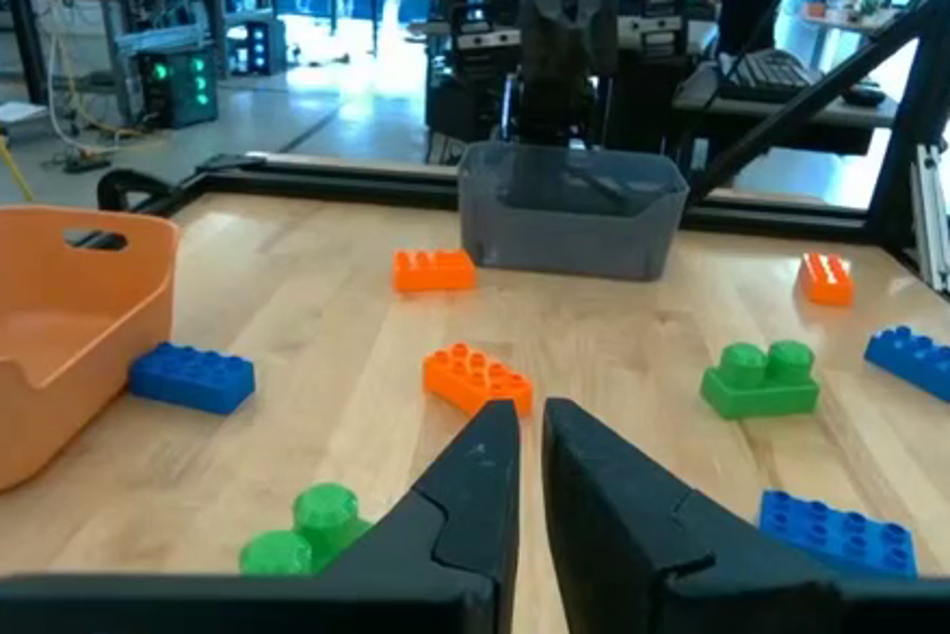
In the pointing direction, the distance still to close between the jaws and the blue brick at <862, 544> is 15.8 centimetres.
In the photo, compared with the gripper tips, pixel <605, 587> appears lower.
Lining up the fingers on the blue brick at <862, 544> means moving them 16.3 centimetres to the right and 14.1 centimetres down.
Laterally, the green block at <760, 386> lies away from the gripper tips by 16.6 centimetres to the right.
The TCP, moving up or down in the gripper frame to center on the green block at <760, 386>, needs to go 12.6 centimetres down.
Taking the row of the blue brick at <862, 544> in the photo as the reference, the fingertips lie above it.
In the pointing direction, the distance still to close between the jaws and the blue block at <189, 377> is 26.6 centimetres.
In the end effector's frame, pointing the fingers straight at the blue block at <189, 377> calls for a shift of 16.9 centimetres to the left and 11.1 centimetres down.
